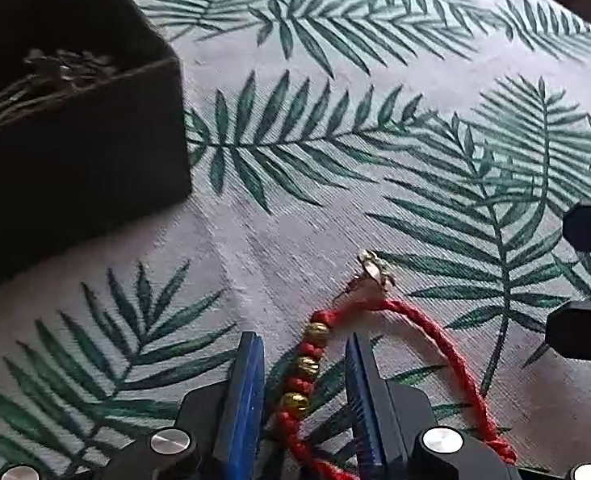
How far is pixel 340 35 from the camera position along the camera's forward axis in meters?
0.241

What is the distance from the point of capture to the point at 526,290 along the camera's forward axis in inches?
6.02

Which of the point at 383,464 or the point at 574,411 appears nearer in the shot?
the point at 383,464

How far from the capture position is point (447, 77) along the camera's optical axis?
0.738 ft

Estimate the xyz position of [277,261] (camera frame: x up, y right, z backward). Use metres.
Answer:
(-0.007, -0.006, -0.154)

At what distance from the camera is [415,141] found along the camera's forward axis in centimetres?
19.2

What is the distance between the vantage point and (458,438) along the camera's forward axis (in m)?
0.078

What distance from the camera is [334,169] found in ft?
0.592

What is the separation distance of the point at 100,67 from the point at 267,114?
7.1 centimetres

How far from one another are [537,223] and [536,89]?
0.097 meters

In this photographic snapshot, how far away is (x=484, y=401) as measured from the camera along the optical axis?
0.425 ft

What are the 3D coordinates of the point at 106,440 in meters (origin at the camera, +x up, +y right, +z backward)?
(-0.053, -0.050, -0.117)

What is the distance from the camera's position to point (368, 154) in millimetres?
187

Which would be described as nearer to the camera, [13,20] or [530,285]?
[530,285]

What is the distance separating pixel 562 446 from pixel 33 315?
0.532 feet

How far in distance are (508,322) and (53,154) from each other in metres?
0.143

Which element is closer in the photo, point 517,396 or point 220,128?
point 517,396

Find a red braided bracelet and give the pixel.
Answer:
[455,369]
